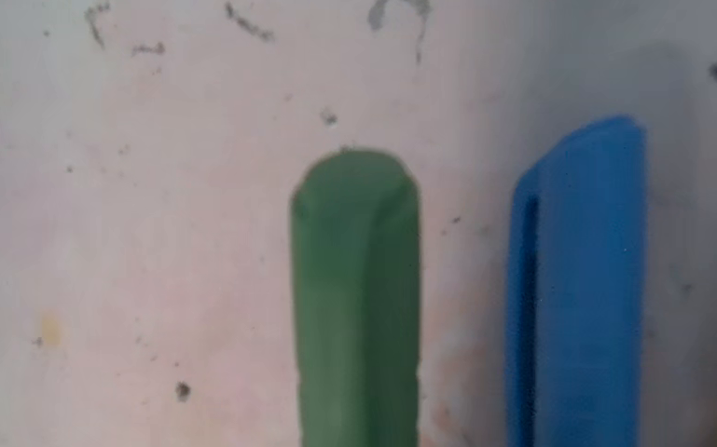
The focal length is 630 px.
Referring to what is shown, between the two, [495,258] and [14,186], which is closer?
[495,258]

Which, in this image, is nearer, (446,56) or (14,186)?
(446,56)

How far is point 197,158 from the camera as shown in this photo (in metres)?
0.113

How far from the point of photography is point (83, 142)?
122 millimetres

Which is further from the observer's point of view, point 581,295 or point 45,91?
point 45,91

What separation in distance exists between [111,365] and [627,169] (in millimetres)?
96

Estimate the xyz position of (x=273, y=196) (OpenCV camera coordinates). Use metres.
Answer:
(-0.014, -0.003, 0.107)

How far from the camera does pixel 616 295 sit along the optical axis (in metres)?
0.078

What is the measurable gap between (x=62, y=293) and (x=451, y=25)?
0.282 ft

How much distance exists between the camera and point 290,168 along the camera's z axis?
4.19 inches

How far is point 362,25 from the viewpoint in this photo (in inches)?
4.06

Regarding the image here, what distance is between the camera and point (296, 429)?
0.105m

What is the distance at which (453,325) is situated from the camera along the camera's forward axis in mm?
96

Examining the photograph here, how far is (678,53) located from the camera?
0.087 m

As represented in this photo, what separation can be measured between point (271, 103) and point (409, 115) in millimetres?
24

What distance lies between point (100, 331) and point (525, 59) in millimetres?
88

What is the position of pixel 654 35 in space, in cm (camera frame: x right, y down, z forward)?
(3.9, -2.2, 8.9)

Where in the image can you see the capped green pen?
(361, 399)
